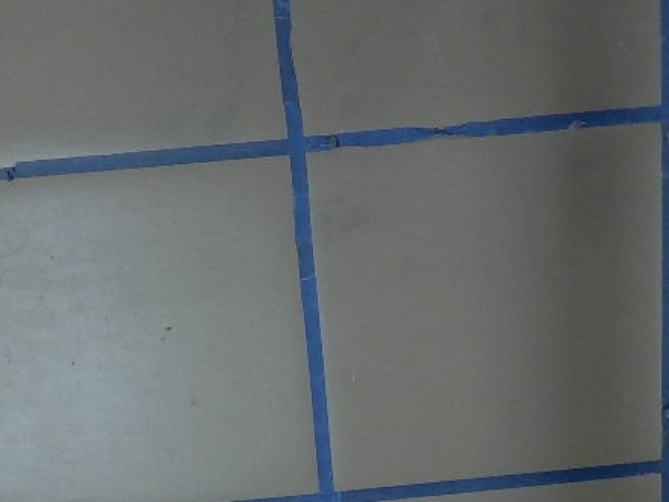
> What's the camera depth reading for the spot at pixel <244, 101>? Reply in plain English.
The camera is 448 millimetres from the spot at pixel <244, 101>.
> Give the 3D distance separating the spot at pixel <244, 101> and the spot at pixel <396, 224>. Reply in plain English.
Around 124 millimetres.
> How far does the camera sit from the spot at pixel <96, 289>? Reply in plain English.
Maybe 461 millimetres.
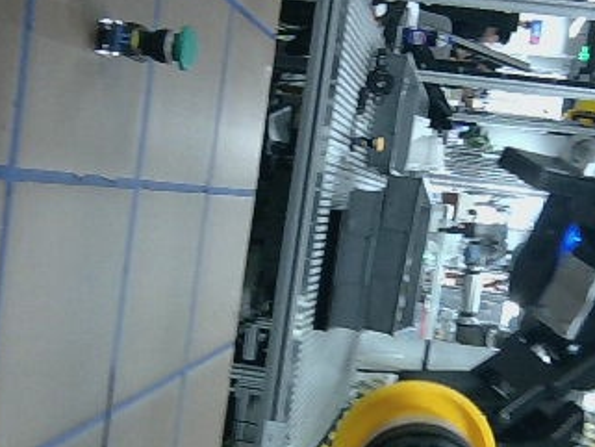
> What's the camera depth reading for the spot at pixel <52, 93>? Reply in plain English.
The camera is 712 millimetres from the spot at pixel <52, 93>.
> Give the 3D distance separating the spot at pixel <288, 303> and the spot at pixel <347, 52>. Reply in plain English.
Around 623 millimetres.
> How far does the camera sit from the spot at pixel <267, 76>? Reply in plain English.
Maybe 1350 millimetres.
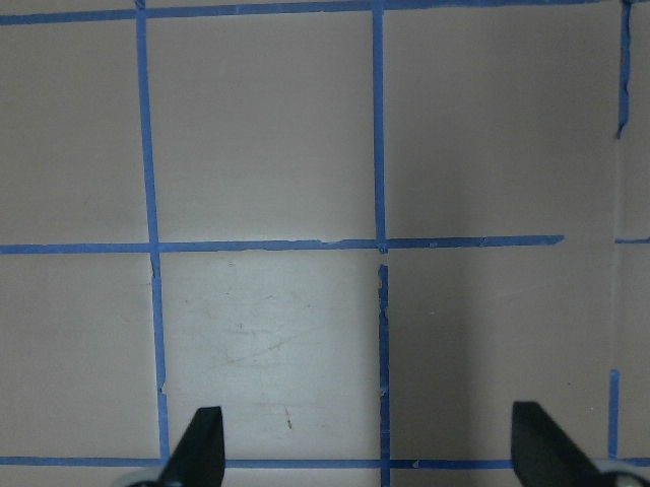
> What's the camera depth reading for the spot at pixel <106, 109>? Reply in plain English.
The camera is 490 millimetres from the spot at pixel <106, 109>.
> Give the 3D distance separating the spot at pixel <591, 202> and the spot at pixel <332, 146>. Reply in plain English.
Around 271 millimetres.
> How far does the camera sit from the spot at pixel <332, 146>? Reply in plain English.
Maybe 485 millimetres.
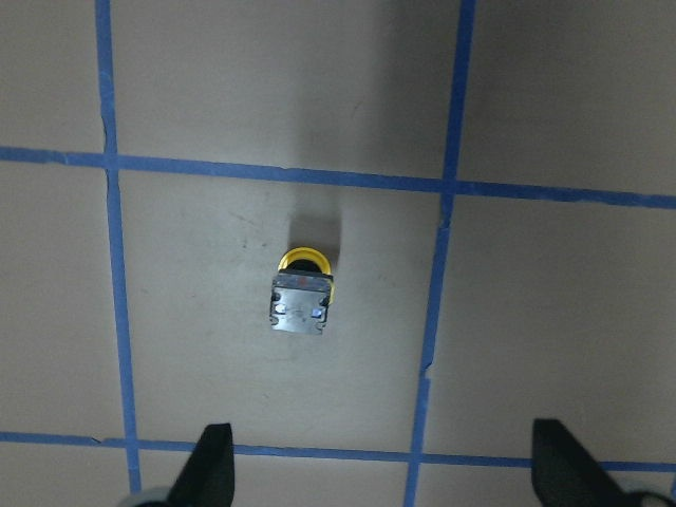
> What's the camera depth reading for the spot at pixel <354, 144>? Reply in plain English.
The camera is 311 millimetres from the spot at pixel <354, 144>.
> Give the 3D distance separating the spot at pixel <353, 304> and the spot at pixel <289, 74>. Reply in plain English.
Around 158 millimetres.
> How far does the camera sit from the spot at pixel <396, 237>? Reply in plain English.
Maybe 331 millimetres.
